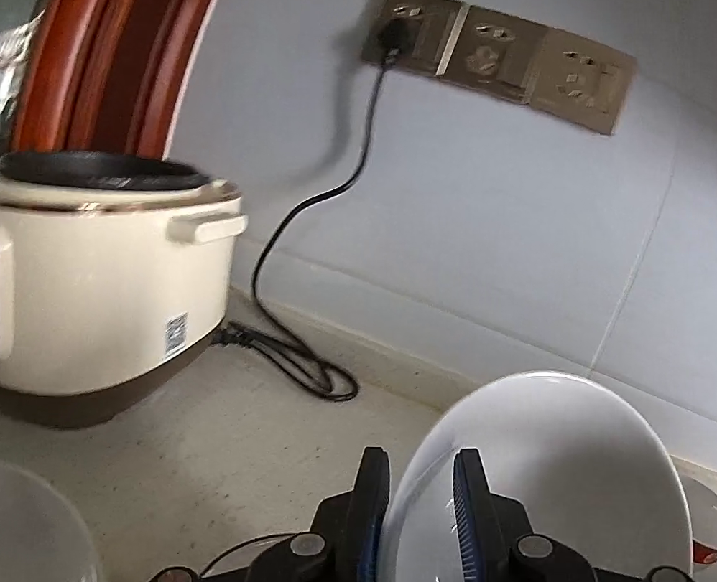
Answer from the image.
In camera coordinates, pixel <139, 133> has a depth of 46.6 centimeters.
Looking through the camera, pixel <70, 443> is about 25.6 centimeters away.
The range from the camera to pixel <439, 390> is 43.8 centimeters.
The Euclidean distance from pixel <439, 390> to pixel <213, 378> measures 22.4 centimeters.
The estimated depth of pixel <361, 9> from the camera is 40.3 centimeters.
The camera is separated from pixel <588, 402> by 12.7 centimeters.
Pixel <215, 310> lies at roughly 37.9 centimeters from the camera.
